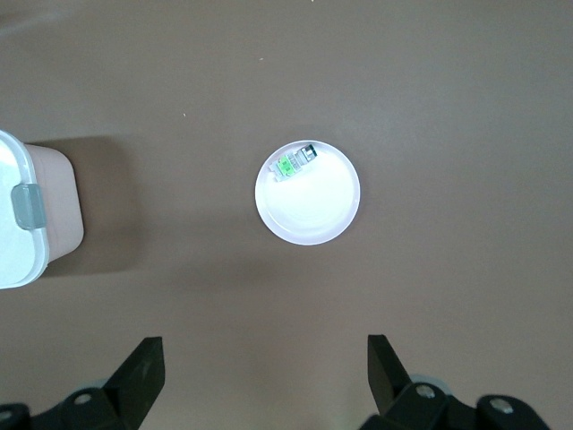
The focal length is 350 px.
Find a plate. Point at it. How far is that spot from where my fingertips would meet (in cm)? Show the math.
Where the fingertips would meet: at (265, 342), depth: about 16.4 cm
Plate: at (309, 208), depth: about 62.8 cm
Forward = object depth - fingertip depth = 62.8 - 16.4 = 46.4 cm
Right of the fingertips: about 4.9 cm
Down from the fingertips: about -7.4 cm
Distance = sqrt(forward^2 + right^2 + down^2) = sqrt(46.4^2 + 4.9^2 + (-7.4)^2) = 47.2 cm
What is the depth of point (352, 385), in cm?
67.3
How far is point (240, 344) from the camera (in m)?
0.674
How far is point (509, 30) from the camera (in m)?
0.572
